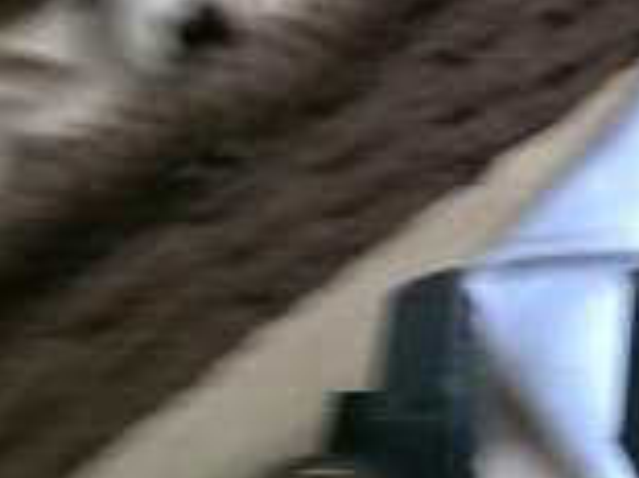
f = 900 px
distance camera the point at [237, 397]
I need it in mm.
approximately 159 millimetres
Estimate the camera's range to the point at [546, 92]. I need it in mm.
approximately 178 millimetres
whats closer to the camera the point at [533, 158] or the point at [253, 451]
the point at [253, 451]
What's the depth of the point at [397, 146] in this frame, in mm?
approximately 159 millimetres
What's the range from the camera to the point at [96, 241], in mm?
approximately 129 millimetres
How far does the point at [96, 241] sit from the point at [253, 451], in mm?
approximately 47 millimetres
I want to know how far the point at [327, 117] is from the camera. I need it in mm.
approximately 145 millimetres
